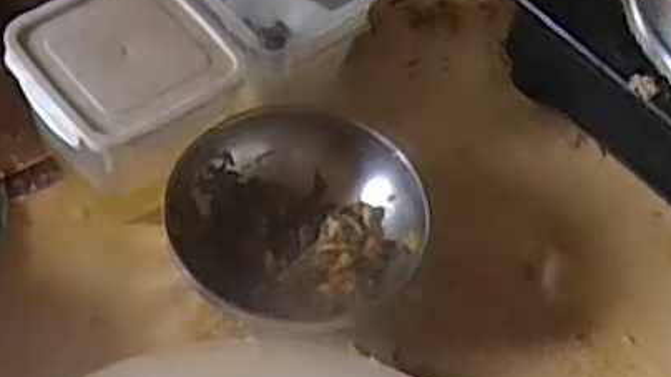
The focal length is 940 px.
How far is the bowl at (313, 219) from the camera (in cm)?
63.9
